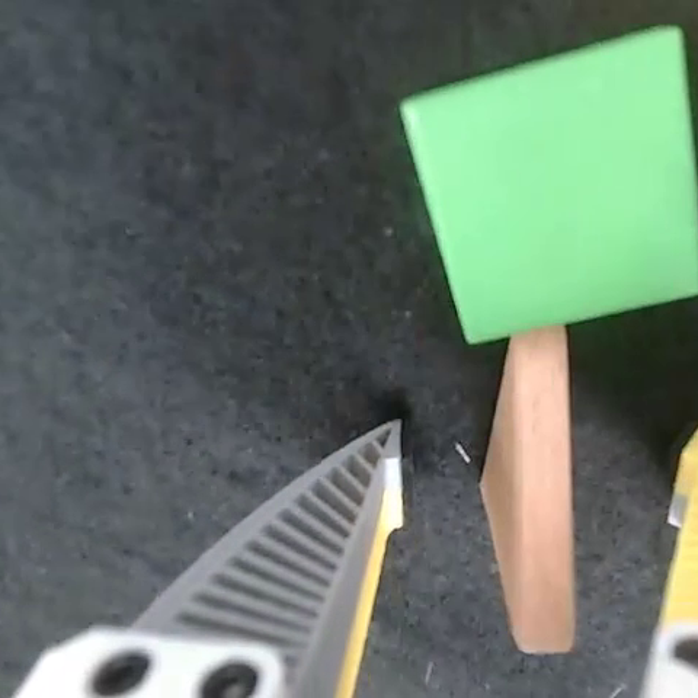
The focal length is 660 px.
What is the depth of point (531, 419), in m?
0.097
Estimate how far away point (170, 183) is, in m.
0.094
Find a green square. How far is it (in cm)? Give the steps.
Pixel: (556, 166)
Edge pixels: (434, 227), (693, 156)
Apparent size = √((693 − 434)² + (227 − 156)²) = 269 px
True size ≈ 3.5 cm
Depth = focal length × true size / apparent size = 660 × 3.5 / 269 = 8.6 cm
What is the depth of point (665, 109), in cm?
8.5
